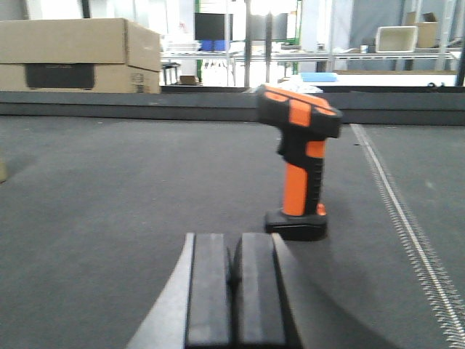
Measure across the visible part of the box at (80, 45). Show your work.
True span ≈ 21.3 cm
Opposite edges: (80, 19), (80, 90)
Span in pixels = 90 - 19 = 71 px
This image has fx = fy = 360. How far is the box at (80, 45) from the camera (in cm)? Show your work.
Distance = focal length × true span / span in pixels = 360 × 21.3 / 71 = 108.0 cm
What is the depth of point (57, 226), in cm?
48.8
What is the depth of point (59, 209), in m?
0.54
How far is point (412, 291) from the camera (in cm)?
35.3
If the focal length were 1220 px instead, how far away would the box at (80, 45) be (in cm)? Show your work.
Distance = focal length × true span / span in pixels = 1220 × 21.3 / 71 = 366.0 cm
